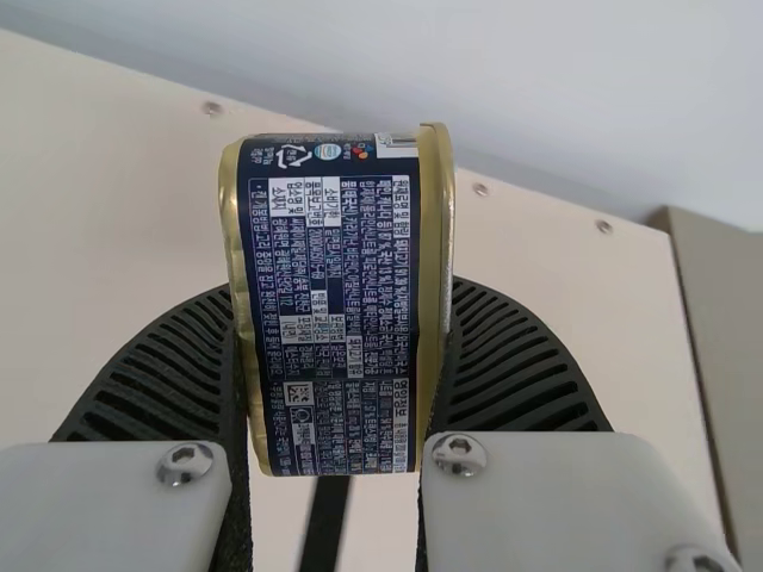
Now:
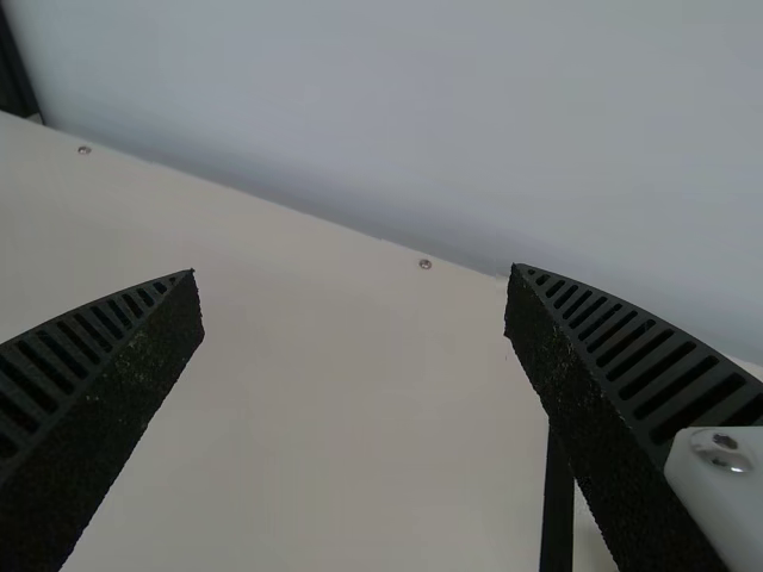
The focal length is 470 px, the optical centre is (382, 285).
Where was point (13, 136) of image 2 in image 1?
out of view
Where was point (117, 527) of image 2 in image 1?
out of view
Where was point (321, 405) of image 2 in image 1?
[32, 309]
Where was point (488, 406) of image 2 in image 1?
hidden
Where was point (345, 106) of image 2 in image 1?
out of view
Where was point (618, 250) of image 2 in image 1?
[443, 71]
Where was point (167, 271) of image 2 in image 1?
out of view
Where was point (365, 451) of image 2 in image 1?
[95, 359]
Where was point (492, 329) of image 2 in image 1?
hidden
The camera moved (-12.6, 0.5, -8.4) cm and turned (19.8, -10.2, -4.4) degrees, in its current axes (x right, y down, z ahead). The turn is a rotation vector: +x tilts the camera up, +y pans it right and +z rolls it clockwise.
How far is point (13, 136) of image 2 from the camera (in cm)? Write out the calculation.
In image 1: out of view, so can't triangulate
Depth by eye ≈ 57.4 cm
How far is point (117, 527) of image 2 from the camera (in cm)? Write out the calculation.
In image 1: out of view, so can't triangulate
Depth by eye ≈ 31.8 cm
